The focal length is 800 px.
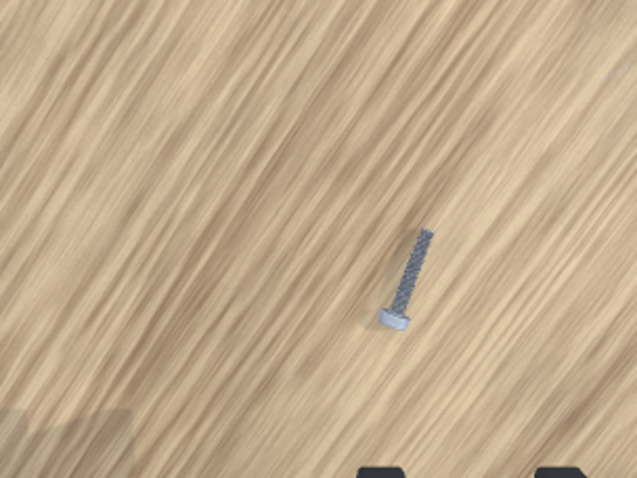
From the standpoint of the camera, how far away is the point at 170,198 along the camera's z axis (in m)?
0.192

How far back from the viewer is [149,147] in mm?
190

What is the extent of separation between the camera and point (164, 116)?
189 mm

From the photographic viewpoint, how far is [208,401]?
200 mm

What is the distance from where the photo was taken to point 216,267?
19.6 centimetres

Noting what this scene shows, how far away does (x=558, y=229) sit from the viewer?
8.00 inches

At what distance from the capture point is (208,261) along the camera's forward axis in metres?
0.195

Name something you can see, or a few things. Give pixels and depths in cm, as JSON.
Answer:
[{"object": "bolt", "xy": [407, 284], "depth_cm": 19.5}]
